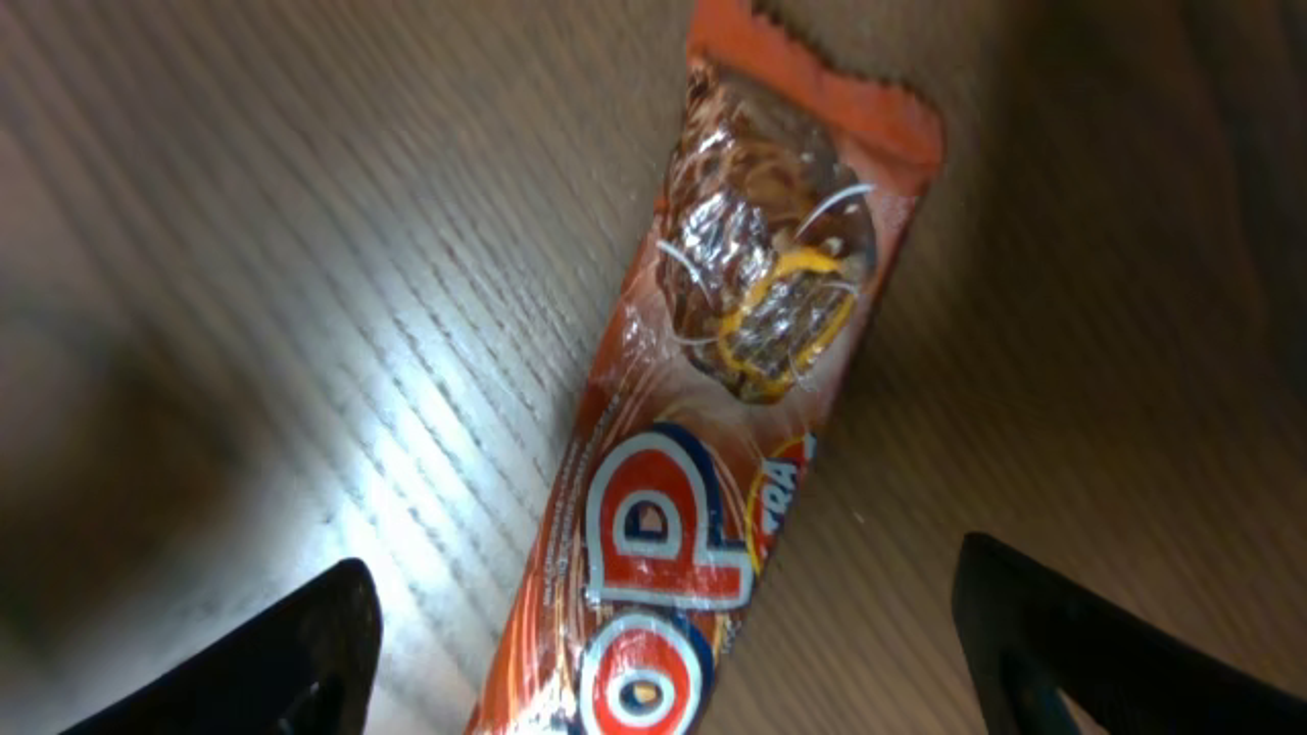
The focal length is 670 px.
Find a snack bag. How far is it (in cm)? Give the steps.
Pixel: (809, 145)
Opposite edges: (594, 362), (816, 433)
Size in the image = sqrt((816 - 594)**2 + (433 - 362)**2) = 233 px
True size ~ 4.2 cm
Depth = focal length * true size / size in the image = 670 * 4.2 / 233 = 12.1 cm
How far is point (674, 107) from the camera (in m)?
0.127
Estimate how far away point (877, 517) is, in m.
0.138
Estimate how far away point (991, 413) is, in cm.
13.3
